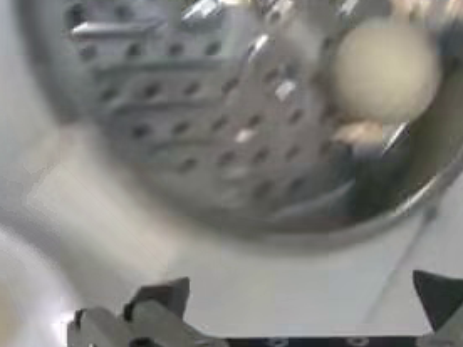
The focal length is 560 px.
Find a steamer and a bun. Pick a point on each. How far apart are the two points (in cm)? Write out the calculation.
Steamer: at (244, 27), depth ≈ 34.3 cm
Bun: at (386, 69), depth ≈ 36.4 cm
Difference in the image plane ≈ 9.4 cm
Depth difference = 36.4 - 34.3 = 2.1 cm
Distance = √(difference in the image plane² + depth difference²) = √(9.4² + 2.1²) = 9.6 cm
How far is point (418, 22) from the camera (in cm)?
38.2
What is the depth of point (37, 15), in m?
0.282
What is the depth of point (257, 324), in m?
0.529
